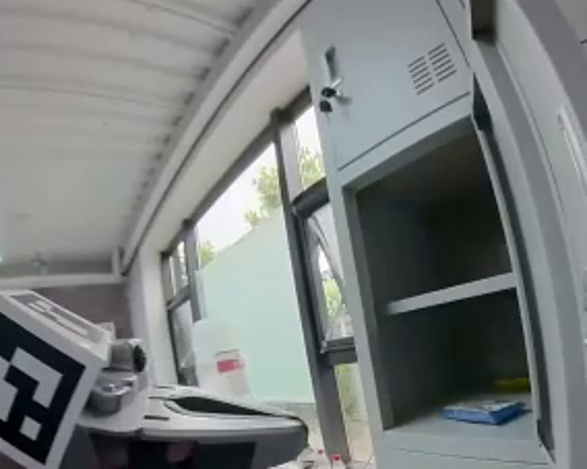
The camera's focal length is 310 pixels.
pixel column 176, row 73 observed depth: 210 centimeters.
pixel column 147, row 282 depth value: 369 centimeters.
distance camera to the blue packet at pixel column 488, row 412: 33 centimeters.
farther from camera (pixel column 418, row 439 vs pixel column 87, row 205): Pixel column 87, row 205.
range pixel column 176, row 73 to the blue packet at pixel column 488, row 412: 245 centimeters.
far object pixel column 108, row 81 vs pixel column 391, row 395: Pixel column 108, row 81.
est. distance pixel column 391, row 395 to pixel column 257, row 172: 207 centimeters.
